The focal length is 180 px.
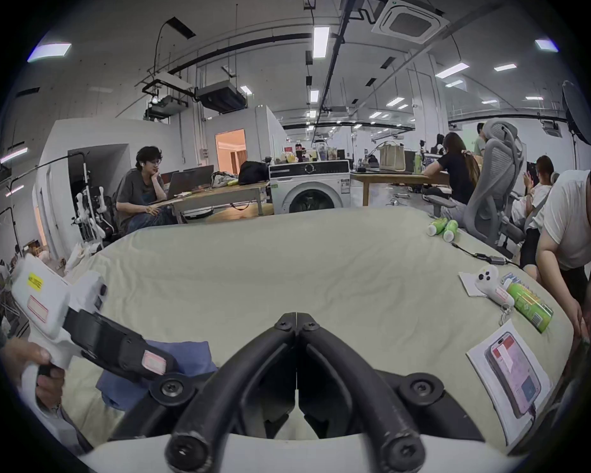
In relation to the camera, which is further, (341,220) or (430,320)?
(341,220)

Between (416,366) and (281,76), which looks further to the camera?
(281,76)

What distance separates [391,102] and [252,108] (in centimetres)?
535.9

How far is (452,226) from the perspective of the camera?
20.45 inches

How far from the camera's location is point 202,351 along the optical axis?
0.721ft

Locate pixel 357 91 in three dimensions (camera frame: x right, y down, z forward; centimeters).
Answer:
(271.2, -628.9, 586.0)

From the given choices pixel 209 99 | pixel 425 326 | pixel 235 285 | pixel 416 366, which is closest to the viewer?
pixel 416 366

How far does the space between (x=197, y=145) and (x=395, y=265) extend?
650.8 centimetres

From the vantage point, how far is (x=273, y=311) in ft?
1.049

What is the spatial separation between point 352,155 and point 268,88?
15.164 ft

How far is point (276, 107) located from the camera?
6.273m

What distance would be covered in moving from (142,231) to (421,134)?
7.194 meters

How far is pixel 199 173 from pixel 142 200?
0.559m

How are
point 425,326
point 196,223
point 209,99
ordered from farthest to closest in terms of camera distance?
point 209,99 → point 196,223 → point 425,326

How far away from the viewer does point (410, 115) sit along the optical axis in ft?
18.220

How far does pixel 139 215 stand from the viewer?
1152 millimetres

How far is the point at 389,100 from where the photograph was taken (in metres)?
5.469

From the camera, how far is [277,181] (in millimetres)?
1254

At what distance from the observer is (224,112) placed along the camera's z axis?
4.895m

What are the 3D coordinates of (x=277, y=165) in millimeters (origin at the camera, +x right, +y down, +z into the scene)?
(-132, -509, 1230)

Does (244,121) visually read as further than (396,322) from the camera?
Yes

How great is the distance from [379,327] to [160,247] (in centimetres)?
86.0

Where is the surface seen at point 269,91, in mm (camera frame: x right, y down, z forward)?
(-1075, -5996, 5825)
